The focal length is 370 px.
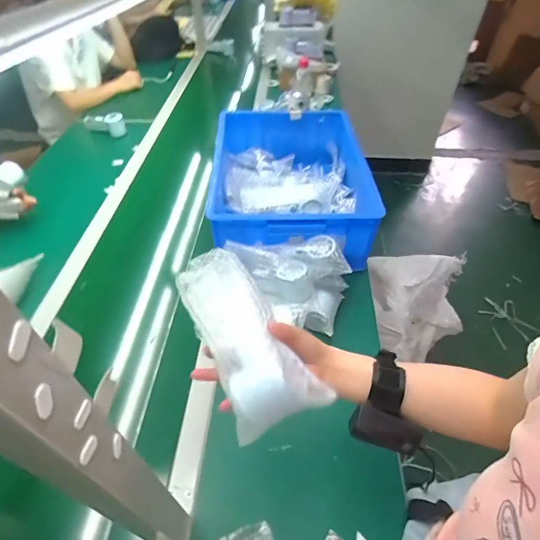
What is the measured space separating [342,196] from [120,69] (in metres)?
1.291

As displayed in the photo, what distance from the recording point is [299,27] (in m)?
1.515

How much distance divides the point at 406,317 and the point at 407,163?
1.672 m

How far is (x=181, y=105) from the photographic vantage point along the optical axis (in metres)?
1.788

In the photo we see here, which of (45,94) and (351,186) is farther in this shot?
(45,94)

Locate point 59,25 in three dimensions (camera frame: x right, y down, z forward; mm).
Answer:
(-786, -911, 1367)

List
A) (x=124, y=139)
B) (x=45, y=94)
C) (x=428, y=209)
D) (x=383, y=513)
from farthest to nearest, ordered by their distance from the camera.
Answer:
(x=428, y=209)
(x=45, y=94)
(x=124, y=139)
(x=383, y=513)

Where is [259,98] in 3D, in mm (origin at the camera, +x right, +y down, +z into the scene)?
(-37, -627, 1341)

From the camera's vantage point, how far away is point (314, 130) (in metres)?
1.010

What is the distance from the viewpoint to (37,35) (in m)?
1.362

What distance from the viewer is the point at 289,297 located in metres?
0.687

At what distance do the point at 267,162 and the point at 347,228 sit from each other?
0.410 m

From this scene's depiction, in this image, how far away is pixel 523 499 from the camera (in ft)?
0.657

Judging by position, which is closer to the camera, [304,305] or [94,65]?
[304,305]

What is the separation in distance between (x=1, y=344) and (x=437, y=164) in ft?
9.148

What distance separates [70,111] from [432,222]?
6.788 ft

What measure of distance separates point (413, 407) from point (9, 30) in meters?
1.747

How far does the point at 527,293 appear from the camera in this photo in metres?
1.774

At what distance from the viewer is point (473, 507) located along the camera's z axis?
0.234 meters

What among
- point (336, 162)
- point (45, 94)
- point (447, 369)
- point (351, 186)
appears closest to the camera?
point (447, 369)

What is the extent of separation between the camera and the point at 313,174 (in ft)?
3.084

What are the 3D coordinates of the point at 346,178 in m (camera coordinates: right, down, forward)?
(0.193, -0.229, 0.918)

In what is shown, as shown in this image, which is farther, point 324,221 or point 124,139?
point 124,139
